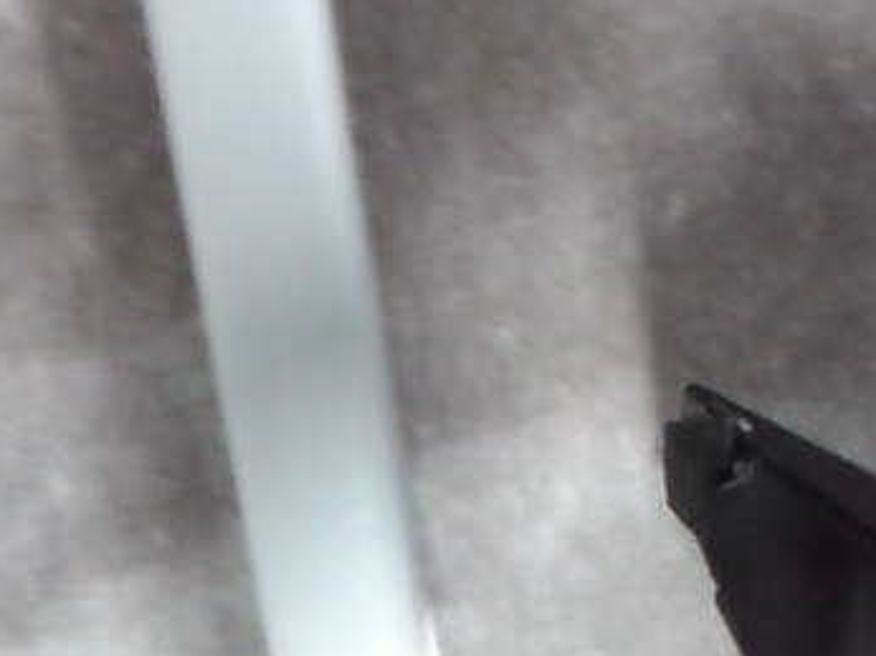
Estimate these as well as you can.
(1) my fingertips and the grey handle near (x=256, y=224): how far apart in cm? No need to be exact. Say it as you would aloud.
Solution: three centimetres
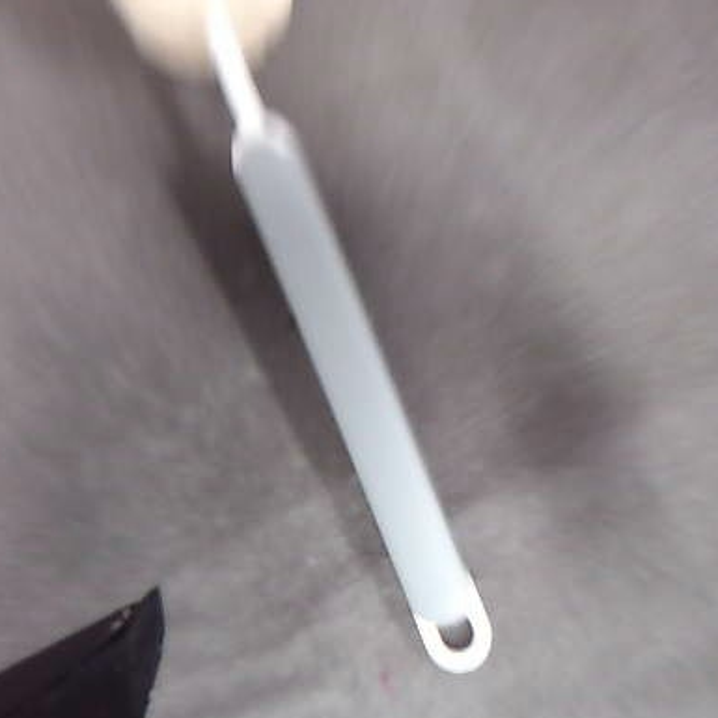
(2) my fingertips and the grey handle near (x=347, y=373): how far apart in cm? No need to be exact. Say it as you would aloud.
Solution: thirteen centimetres
